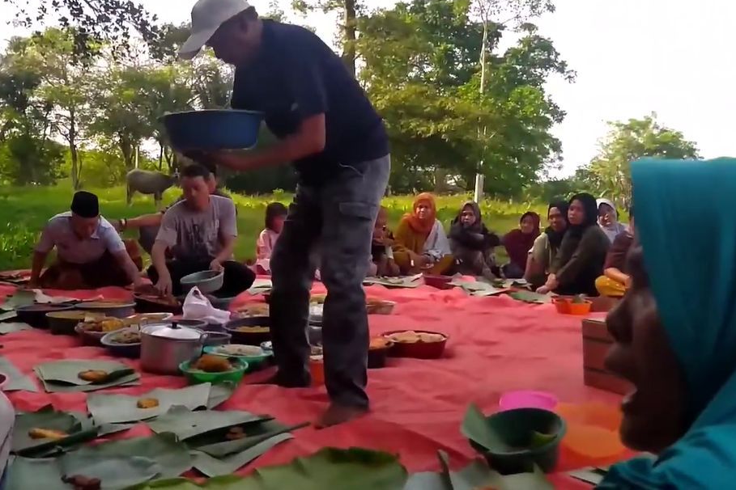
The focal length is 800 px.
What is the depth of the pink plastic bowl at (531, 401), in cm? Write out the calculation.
Opposite edges: (499, 400), (558, 400)
Real size: about 17.5 cm
Apparent size = 558 - 499 = 59 px
Depth = focal length * real size / apparent size = 800 * 17.5 / 59 = 237.3 cm
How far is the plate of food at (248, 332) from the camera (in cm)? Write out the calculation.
Opposite edges: (225, 330), (270, 325)
Real size: about 17.4 cm
Apparent size = sqrt((270 - 225)^2 + (330 - 325)^2) = 45 px
Depth = focal length * real size / apparent size = 800 * 17.4 / 45 = 309.3 cm
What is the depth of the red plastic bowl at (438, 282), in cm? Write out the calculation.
Opposite edges: (424, 283), (453, 285)
Real size: about 18.2 cm
Apparent size = sqrt((453 - 424)^2 + (285 - 283)^2) = 29 px
Depth = focal length * real size / apparent size = 800 * 18.2 / 29 = 502.1 cm
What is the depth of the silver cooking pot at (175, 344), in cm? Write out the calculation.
Opposite edges: (140, 346), (202, 346)
Real size: about 20.9 cm
Apparent size = 202 - 140 = 62 px
Depth = focal length * real size / apparent size = 800 * 20.9 / 62 = 269.7 cm
